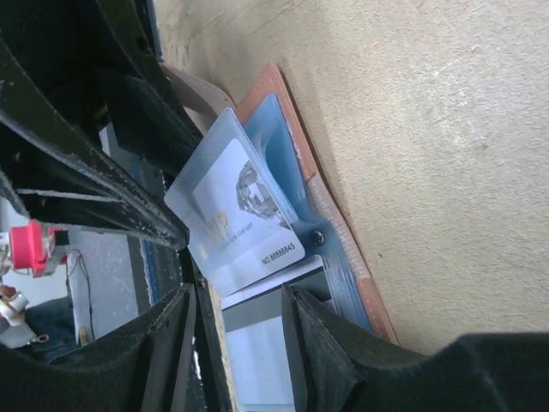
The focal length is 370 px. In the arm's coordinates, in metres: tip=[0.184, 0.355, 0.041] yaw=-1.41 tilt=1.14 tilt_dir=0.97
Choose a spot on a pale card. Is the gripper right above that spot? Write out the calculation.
Pale card: at (251, 215)
Where the gripper would land: (302, 288)
Gap right in the picture ≈ -0.009 m
Gap up in the picture ≈ 0.033 m
Picture right, in the arm's axes = (cos(yaw), sin(yaw)) = (cos(-1.41), sin(-1.41)) = (0.160, -0.987)
Picture up, in the arm's axes = (-sin(yaw), cos(yaw)) = (0.987, 0.160)
Move = gap right · picture right + gap up · picture up = -0.009 · (0.160, -0.987) + 0.033 · (0.987, 0.160) = (0.031, 0.014) m
New position = tip + move = (0.184, 0.355) + (0.031, 0.014) = (0.215, 0.369) m
Length of the move = √(0.031² + 0.014²) = 0.034 m
Lined up (within 0.02 m)? 0.034 ≥ 0.02, so no
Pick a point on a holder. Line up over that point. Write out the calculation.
Holder: at (341, 232)
Where the gripper would land: (302, 288)
Gap right in the picture ≈ 0.024 m
Gap up in the picture ≈ 0.028 m
Picture right, in the arm's axes = (cos(yaw), sin(yaw)) = (cos(-1.41), sin(-1.41)) = (0.160, -0.987)
Picture up, in the arm's axes = (-sin(yaw), cos(yaw)) = (0.987, 0.160)
Move = gap right · picture right + gap up · picture up = 0.024 · (0.160, -0.987) + 0.028 · (0.987, 0.160) = (0.031, -0.019) m
New position = tip + move = (0.184, 0.355) + (0.031, -0.019) = (0.215, 0.336) m
Length of the move = √(0.031² + (-0.019)²) = 0.036 m
Lined up already (within 0.02 m)? 0.036 ≥ 0.02, so no
